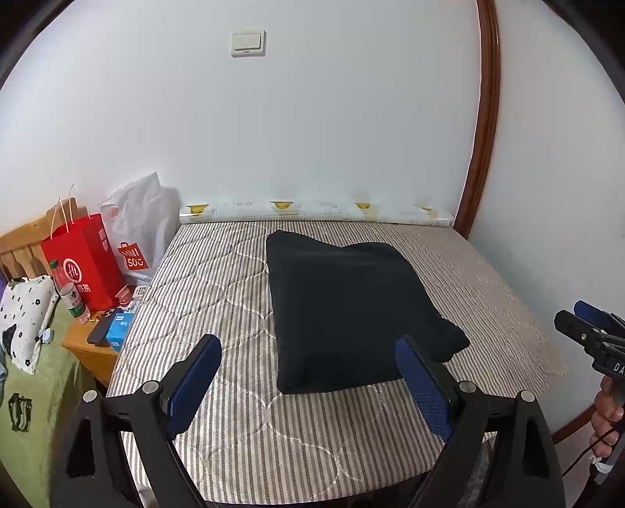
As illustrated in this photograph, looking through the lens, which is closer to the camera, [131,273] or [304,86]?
[304,86]

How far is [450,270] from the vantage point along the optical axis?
1.682 ft

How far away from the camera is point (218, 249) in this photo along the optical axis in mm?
547

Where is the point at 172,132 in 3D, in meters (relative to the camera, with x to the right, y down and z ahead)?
(-0.389, -0.396, 0.529)

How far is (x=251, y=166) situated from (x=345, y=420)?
65.2 centimetres

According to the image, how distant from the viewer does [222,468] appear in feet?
0.625

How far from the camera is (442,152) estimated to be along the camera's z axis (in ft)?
2.195

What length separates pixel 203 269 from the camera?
0.482 m

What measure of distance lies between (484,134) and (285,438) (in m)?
1.024

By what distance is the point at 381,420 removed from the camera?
0.252m

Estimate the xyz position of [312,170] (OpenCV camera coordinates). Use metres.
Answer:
(0.014, -0.294, 0.669)

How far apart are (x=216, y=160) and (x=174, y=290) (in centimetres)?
39.9

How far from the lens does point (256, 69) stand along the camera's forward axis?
0.471m

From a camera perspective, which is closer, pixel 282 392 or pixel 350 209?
pixel 282 392

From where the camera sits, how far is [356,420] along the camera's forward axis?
0.255m

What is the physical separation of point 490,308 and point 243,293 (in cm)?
51.5

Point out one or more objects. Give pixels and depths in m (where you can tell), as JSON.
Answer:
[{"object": "wooden nightstand", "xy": [92, 350]}, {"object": "rolled white sheet", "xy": [313, 213], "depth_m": 0.684}, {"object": "striped mattress", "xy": [219, 289], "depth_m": 0.437}, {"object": "folded black garment", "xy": [348, 313]}, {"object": "red paper bag", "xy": [84, 262]}, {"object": "white plastic bag", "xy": [137, 231], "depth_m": 0.541}]

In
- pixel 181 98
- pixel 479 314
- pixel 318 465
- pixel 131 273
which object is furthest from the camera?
pixel 131 273
